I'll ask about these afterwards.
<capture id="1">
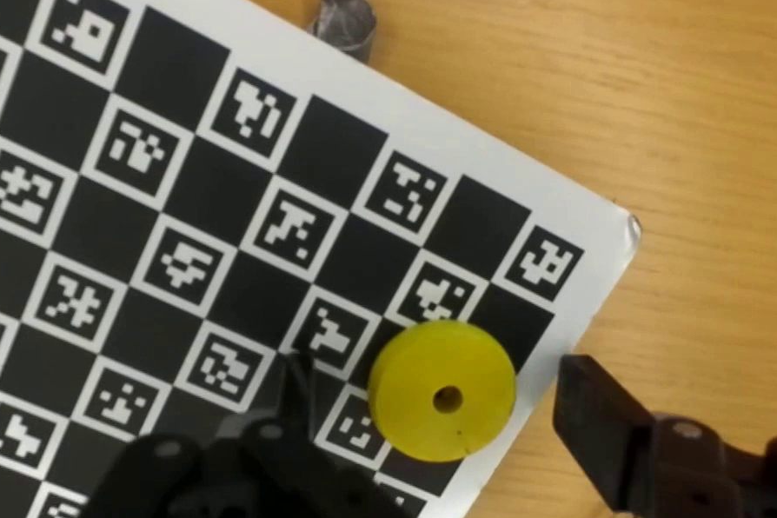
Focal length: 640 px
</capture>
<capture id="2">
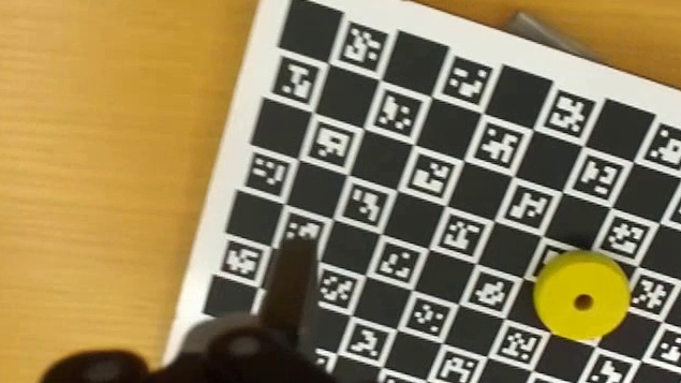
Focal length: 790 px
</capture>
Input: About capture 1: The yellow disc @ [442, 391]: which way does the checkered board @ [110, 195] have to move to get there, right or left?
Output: Right.
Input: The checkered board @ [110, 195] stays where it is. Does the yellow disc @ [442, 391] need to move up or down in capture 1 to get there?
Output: Up.
